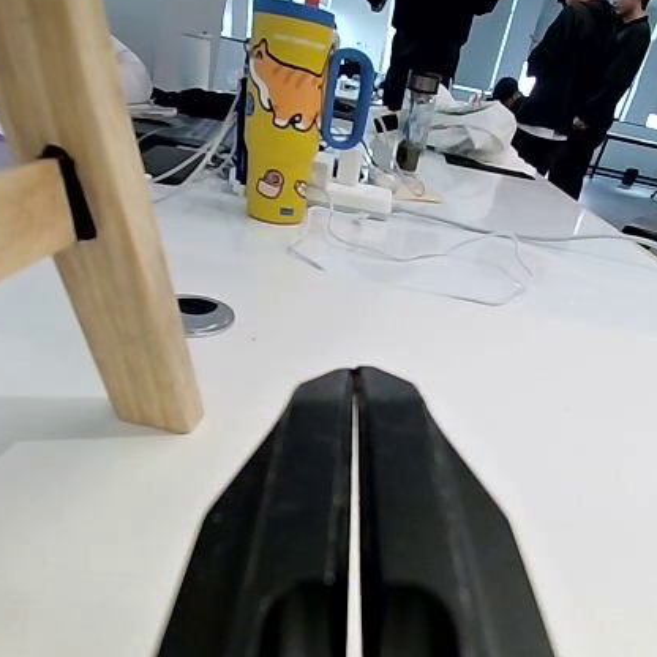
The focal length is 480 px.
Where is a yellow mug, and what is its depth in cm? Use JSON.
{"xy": [296, 59], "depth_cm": 47.5}
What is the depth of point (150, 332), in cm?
18.8
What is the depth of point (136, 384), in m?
0.207
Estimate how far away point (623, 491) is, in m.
0.243
